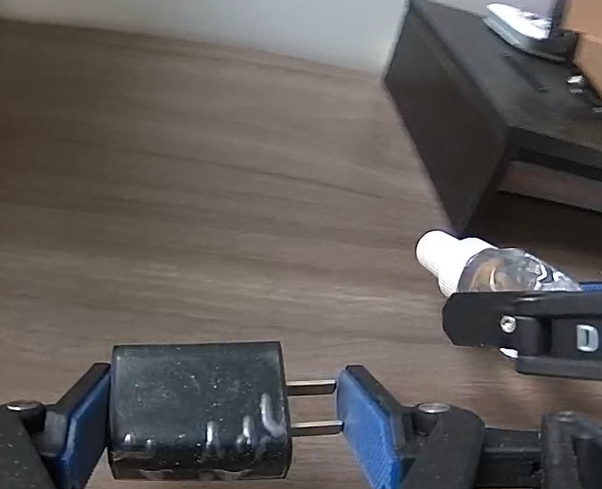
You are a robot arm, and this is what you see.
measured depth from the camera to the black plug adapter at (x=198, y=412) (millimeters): 132
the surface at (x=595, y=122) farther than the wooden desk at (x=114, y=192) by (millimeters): 43
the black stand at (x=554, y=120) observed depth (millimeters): 302
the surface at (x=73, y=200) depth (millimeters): 266
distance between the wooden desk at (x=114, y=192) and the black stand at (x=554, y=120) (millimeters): 235
